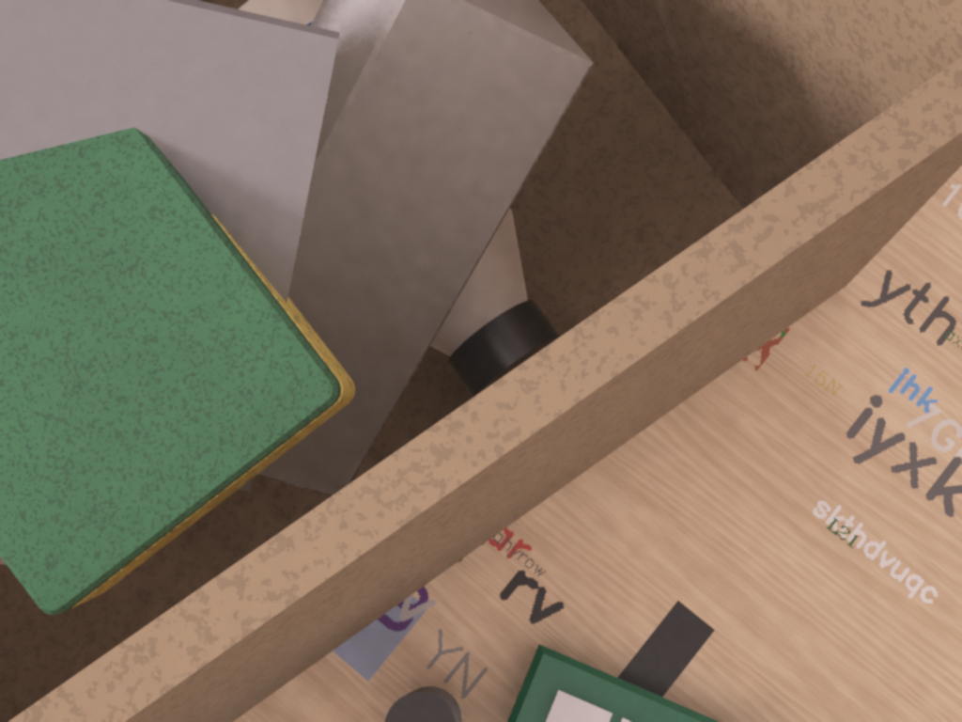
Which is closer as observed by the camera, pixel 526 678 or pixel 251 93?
pixel 251 93

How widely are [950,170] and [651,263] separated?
0.128 m

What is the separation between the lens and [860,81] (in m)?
0.319

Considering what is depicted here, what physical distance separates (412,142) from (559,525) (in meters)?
0.146

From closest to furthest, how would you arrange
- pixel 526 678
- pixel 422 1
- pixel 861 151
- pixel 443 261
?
pixel 861 151 < pixel 422 1 < pixel 443 261 < pixel 526 678

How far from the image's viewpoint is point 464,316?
39.3cm

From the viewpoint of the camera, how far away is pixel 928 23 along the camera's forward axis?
279 mm

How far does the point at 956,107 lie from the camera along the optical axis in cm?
26.9

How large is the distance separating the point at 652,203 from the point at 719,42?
73mm

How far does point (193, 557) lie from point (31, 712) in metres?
0.171

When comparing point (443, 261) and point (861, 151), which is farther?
point (443, 261)

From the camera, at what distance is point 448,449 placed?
0.846 feet

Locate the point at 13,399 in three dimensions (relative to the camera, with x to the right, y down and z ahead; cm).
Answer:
(-8.9, 0.7, 27.6)

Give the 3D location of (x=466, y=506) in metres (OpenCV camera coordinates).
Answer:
(-0.003, 0.030, 0.296)

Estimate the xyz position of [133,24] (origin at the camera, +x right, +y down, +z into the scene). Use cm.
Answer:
(-6.5, -6.3, 27.0)

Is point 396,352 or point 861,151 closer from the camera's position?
point 861,151

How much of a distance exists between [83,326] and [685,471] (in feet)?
0.680

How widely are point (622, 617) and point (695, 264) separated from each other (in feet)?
0.593

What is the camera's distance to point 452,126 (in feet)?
1.060

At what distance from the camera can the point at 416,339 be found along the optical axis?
13.80 inches

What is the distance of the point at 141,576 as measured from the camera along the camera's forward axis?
42.0cm

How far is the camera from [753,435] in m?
0.429

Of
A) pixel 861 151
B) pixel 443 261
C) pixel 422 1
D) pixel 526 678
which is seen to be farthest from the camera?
pixel 526 678
